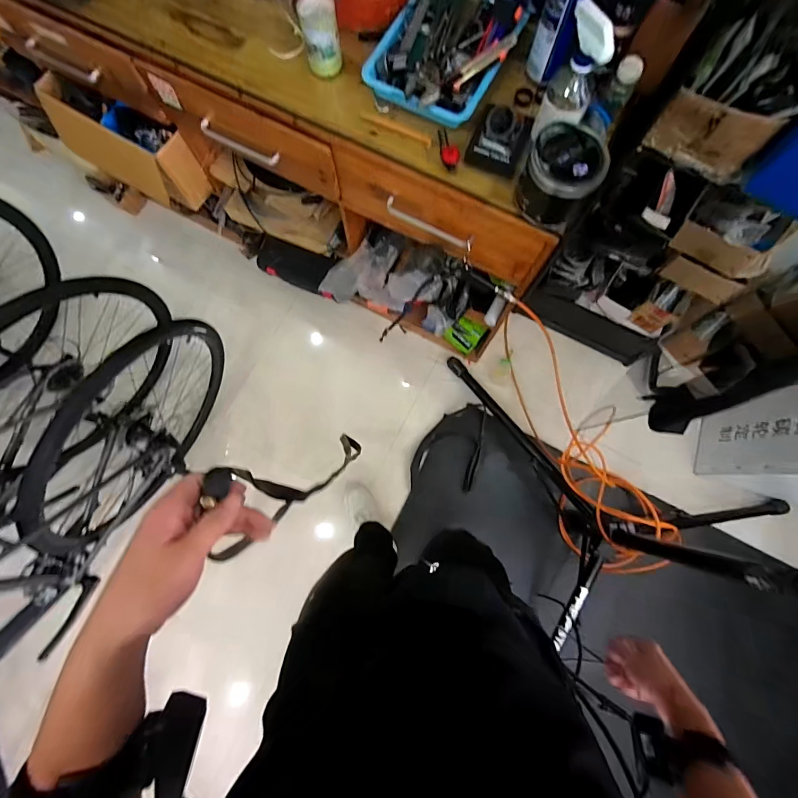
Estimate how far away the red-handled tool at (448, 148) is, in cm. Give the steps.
Opposite edges: (443, 128), (454, 170)
Real span across the line of sight ~ 8.2 cm
Apparent span = sqrt((454 - 443)**2 + (170 - 128)**2) = 43 px
Focal length ~ 390 px
Distance = focal length * real span / apparent span = 390 * 8.2 / 43 = 74.4 cm
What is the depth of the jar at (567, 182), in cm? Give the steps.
Opposite edges: (589, 128), (528, 220)
Real span across the line of sight ~ 18.9 cm
Apparent span = sqrt((589 - 528)**2 + (220 - 128)**2) = 110 px
Distance = focal length * real span / apparent span = 390 * 18.9 / 110 = 67.0 cm
